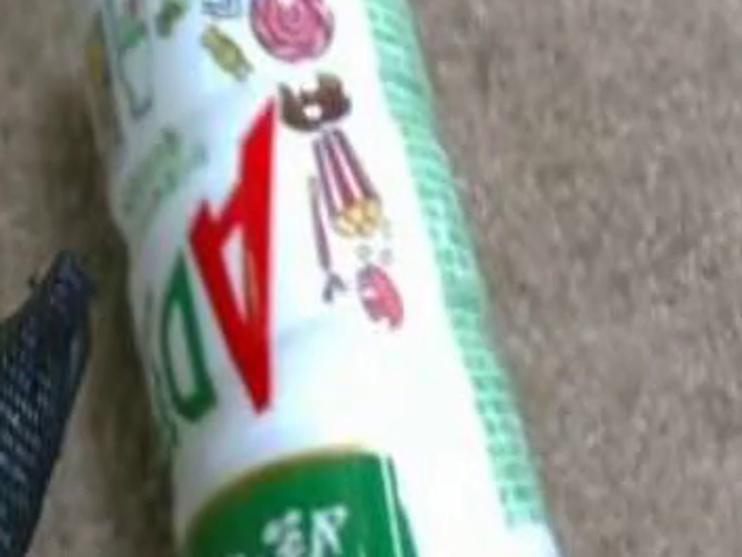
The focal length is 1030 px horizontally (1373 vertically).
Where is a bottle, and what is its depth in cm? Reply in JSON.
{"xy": [326, 377], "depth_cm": 14.3}
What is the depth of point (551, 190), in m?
0.250
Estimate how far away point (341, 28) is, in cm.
15.9
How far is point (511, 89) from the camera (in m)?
0.255
